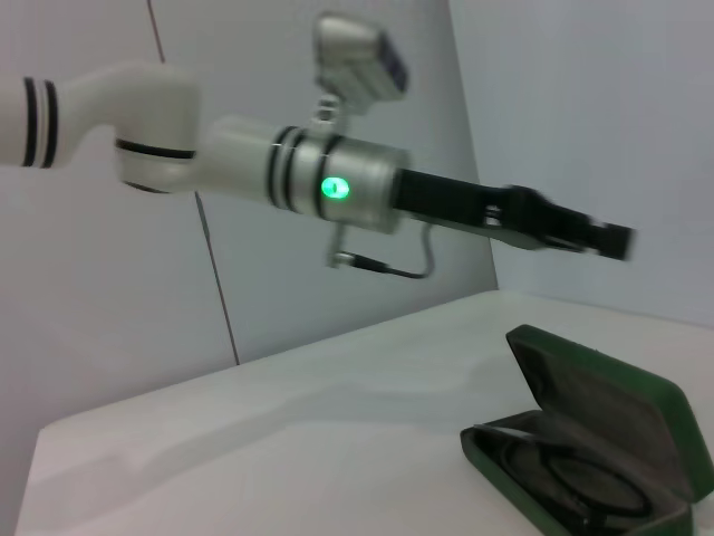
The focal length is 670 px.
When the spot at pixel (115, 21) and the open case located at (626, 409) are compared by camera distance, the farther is the spot at pixel (115, 21).
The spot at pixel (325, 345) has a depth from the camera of 84.1 cm.
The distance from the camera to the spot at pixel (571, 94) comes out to 68.4 cm.
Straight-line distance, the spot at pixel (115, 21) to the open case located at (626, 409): 62.1 cm.
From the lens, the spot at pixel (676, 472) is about 34.7 cm away.
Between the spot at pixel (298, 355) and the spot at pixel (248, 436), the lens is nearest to the spot at pixel (248, 436).
